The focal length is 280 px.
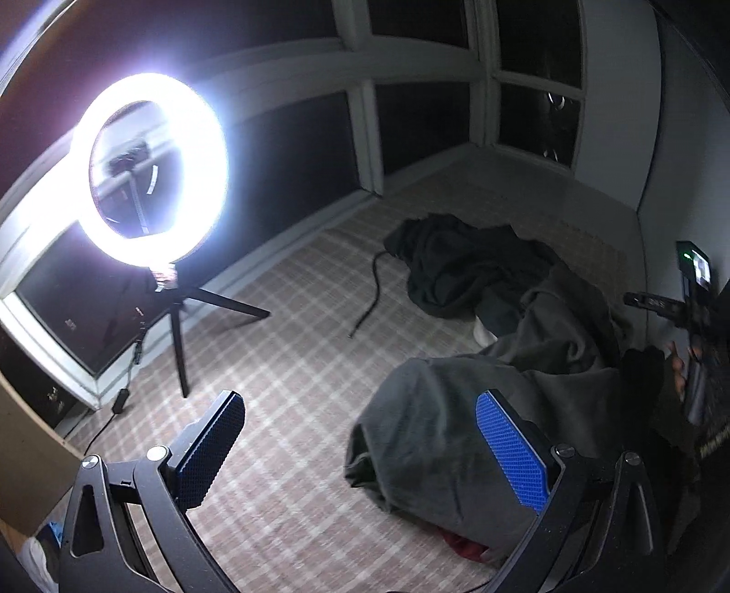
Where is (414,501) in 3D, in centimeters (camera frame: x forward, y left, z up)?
(20.7, -4.8, -17.9)

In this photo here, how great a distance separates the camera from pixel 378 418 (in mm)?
243

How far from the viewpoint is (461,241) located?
1.355 ft

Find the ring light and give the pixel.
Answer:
(151, 169)

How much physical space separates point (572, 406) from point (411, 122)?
842 millimetres

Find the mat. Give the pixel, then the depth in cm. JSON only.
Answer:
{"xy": [292, 347], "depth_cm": 42.6}

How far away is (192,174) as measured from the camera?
0.23 m

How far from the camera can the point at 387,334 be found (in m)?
0.42

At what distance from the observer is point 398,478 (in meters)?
0.22

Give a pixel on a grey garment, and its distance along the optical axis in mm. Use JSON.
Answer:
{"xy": [437, 437], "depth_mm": 218}

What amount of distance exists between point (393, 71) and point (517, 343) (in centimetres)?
67.0

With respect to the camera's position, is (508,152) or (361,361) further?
(508,152)

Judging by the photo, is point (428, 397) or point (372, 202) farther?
point (372, 202)

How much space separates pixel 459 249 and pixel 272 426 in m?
0.37

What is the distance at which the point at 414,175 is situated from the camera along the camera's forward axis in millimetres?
798

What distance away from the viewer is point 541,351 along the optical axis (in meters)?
0.23

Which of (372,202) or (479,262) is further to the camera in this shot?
(372,202)

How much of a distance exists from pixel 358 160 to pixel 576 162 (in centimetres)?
90.5

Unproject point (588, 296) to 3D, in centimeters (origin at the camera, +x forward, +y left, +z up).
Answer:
(25.9, -27.7, 1.2)

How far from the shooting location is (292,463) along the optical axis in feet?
0.99
